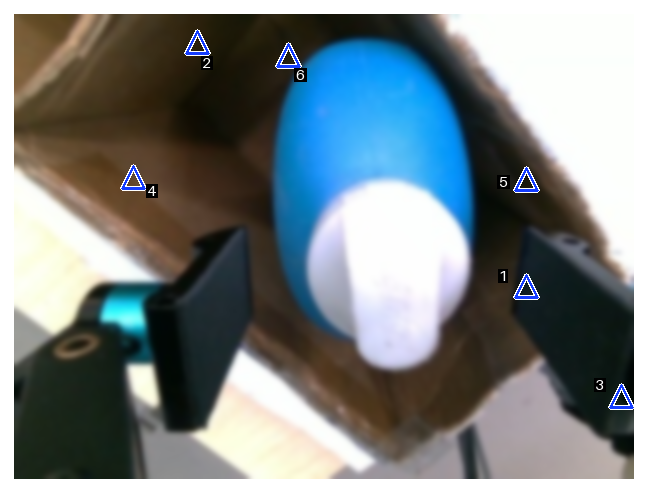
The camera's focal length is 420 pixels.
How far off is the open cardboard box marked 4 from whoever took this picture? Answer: The camera's distance to the open cardboard box marked 4 comes out to 132 mm.
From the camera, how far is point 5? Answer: Looking through the camera, point 5 is about 122 mm away.
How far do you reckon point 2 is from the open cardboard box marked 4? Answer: The direct distance between point 2 and the open cardboard box marked 4 works out to 78 mm.
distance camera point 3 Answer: The camera's distance to point 3 comes out to 69 mm.
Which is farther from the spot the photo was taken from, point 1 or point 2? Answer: Of point 1 and point 2, the one farther from the camera is point 2.
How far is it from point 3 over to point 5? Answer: The 3D distance between point 3 and point 5 comes to 71 mm.
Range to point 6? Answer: From where the picture was taken, point 6 is about 244 mm away.
